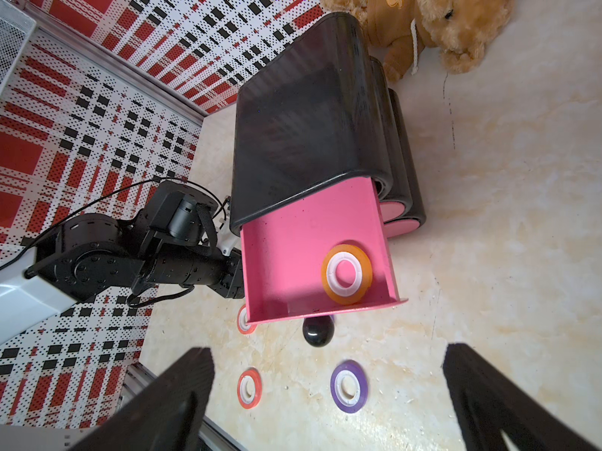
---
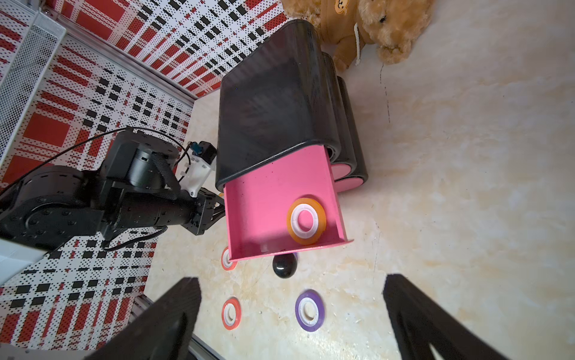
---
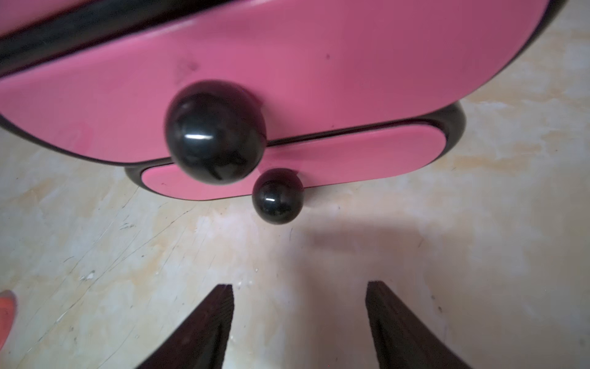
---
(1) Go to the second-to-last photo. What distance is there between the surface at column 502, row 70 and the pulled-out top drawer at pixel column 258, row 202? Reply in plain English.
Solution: Around 39.9 cm.
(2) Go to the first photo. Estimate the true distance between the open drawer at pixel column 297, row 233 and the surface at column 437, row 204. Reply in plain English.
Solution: About 19.6 cm, straight-line.
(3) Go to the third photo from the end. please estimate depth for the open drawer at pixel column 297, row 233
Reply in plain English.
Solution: Roughly 30.2 cm from the viewpoint.
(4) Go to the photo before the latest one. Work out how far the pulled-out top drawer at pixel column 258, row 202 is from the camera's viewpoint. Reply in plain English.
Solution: I'd estimate 31.3 cm.
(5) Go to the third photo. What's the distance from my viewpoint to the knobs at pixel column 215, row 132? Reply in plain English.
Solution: 6.2 cm, roughly.
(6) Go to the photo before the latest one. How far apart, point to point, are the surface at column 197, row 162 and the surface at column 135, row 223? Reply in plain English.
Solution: Somewhere around 13.3 cm.
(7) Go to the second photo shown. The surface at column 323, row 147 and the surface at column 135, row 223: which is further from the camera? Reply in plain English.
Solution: My answer is the surface at column 135, row 223.
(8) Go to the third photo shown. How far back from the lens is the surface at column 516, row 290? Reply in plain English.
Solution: About 11.1 cm.
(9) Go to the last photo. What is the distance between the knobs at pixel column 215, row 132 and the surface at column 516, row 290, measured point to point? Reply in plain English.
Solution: Best guess: 16.5 cm.
